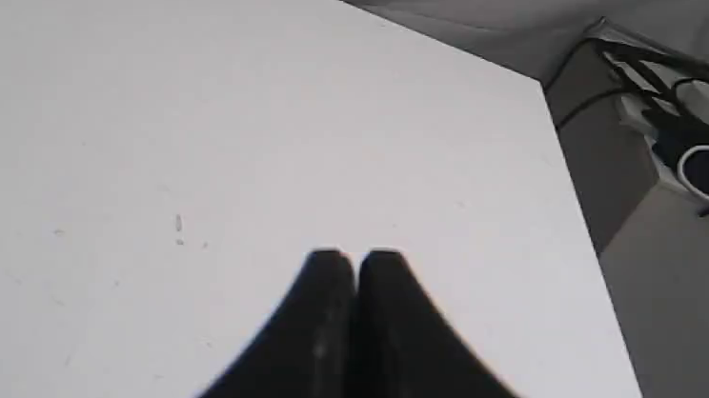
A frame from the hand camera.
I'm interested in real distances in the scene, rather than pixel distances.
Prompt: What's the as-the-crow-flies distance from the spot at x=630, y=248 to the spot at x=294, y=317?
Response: 106.3 centimeters

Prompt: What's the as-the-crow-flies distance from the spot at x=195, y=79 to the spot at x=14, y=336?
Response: 22.4 centimeters

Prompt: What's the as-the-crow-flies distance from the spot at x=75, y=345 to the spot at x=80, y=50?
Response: 21.1 centimeters

